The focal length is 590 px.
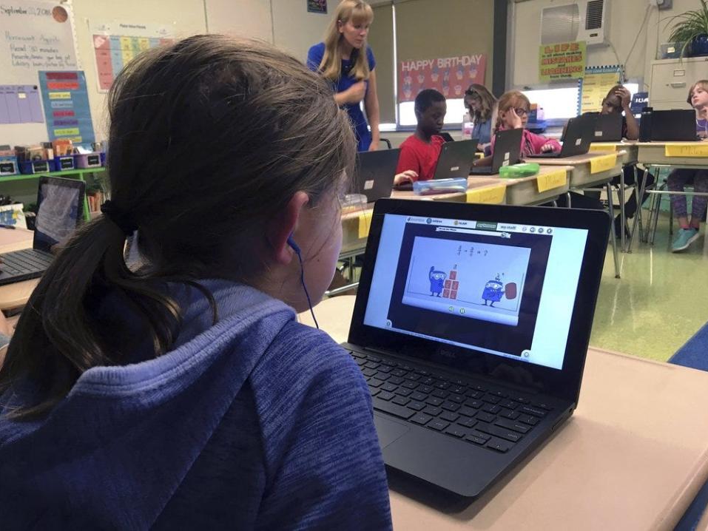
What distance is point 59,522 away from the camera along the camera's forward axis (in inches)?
16.2

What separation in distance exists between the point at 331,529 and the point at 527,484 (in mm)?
243

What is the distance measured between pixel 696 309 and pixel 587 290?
2.55m

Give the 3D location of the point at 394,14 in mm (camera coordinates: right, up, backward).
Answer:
(439, 2712, -6363)

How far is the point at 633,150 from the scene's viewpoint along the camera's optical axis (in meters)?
3.66

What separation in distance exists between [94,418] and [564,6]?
5.86 meters

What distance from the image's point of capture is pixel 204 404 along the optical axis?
0.39 metres

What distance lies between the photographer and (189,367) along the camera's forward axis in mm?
376

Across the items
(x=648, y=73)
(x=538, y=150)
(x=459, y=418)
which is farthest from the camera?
(x=648, y=73)

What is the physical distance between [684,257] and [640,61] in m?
2.20

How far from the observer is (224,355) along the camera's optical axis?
397mm

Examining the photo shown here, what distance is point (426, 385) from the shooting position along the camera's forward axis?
71 cm

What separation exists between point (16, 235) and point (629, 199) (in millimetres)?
3906

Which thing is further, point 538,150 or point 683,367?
point 538,150

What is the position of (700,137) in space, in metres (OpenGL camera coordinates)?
(2.40, 0.89, -4.08)

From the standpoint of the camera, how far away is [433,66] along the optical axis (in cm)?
619

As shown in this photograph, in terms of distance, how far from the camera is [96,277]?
0.48 m

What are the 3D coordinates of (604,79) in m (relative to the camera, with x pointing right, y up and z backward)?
(2.22, 1.65, -5.24)

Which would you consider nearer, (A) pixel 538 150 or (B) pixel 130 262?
(B) pixel 130 262

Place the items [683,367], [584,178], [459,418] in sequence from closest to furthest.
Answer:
[459,418]
[683,367]
[584,178]

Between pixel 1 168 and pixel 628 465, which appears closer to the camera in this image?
pixel 628 465

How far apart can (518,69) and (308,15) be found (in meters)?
2.12

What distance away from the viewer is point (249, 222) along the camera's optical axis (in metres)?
0.50
